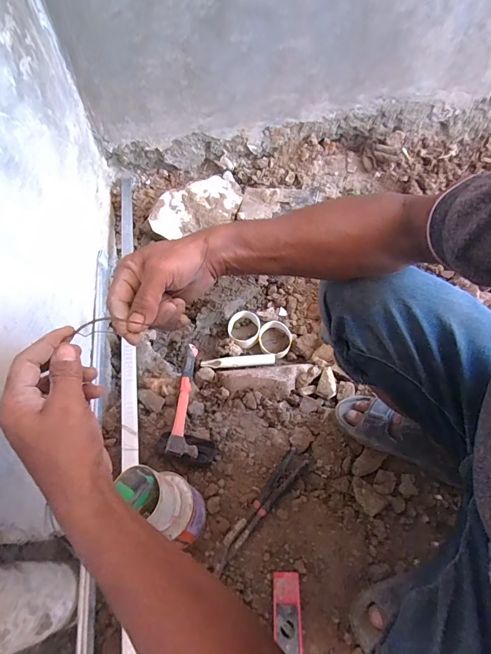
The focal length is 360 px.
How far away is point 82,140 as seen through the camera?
88.3cm

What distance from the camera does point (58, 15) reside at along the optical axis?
76.6 cm

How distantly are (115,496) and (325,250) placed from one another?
0.953 ft

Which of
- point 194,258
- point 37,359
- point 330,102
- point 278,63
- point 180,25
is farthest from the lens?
point 330,102

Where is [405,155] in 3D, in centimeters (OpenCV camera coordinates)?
(48.7, -52.2, 108.3)

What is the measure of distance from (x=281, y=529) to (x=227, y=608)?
36.4 centimetres

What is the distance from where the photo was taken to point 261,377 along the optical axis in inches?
29.63

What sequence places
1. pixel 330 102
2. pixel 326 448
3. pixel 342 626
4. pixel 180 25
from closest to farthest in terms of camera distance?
pixel 342 626
pixel 326 448
pixel 180 25
pixel 330 102

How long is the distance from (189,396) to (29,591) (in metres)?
0.39

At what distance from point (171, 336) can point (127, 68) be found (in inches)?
25.93

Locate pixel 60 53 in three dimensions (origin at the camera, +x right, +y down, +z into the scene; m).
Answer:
(-0.420, -0.621, 0.807)

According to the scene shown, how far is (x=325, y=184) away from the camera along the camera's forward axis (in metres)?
1.06

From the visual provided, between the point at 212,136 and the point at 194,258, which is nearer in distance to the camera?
the point at 194,258

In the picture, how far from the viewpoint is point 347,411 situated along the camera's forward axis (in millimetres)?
686

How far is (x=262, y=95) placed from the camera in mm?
964

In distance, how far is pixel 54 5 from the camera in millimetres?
752

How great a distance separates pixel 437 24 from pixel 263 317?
859mm

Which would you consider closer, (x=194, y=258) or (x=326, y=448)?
(x=194, y=258)

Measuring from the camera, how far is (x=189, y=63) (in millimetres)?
874

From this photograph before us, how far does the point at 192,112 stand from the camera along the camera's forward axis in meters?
0.96

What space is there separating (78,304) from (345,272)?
1.676 feet

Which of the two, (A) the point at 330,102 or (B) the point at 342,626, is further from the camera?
(A) the point at 330,102

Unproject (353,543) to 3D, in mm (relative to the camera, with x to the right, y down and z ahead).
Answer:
(176, 353, 580)
